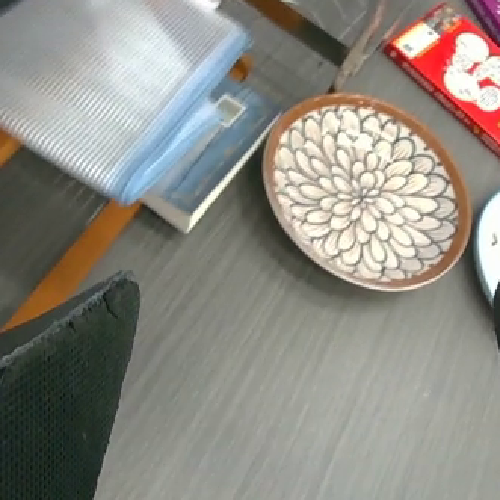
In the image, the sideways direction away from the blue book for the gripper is right.
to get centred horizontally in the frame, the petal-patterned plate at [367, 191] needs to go left.
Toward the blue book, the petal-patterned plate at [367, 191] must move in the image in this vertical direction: up.
